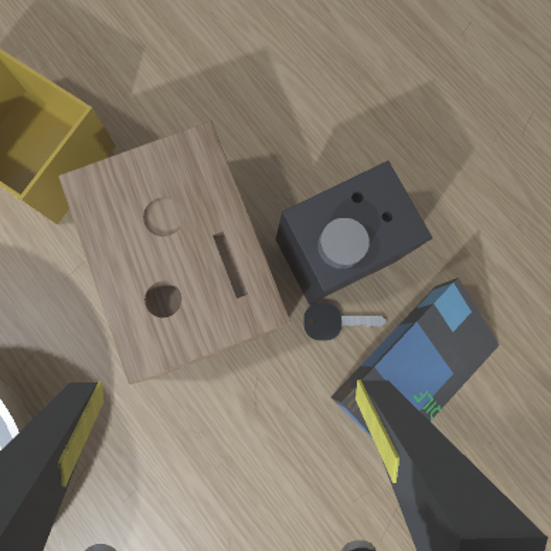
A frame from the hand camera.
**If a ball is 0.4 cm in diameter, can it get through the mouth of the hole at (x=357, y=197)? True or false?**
True.

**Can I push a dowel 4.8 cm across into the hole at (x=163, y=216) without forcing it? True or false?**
False.

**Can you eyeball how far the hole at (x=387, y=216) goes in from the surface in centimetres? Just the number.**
0.8

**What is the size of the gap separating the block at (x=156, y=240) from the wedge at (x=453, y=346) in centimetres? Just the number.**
5.2

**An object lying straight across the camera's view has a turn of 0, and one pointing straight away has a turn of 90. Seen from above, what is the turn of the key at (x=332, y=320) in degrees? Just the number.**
1

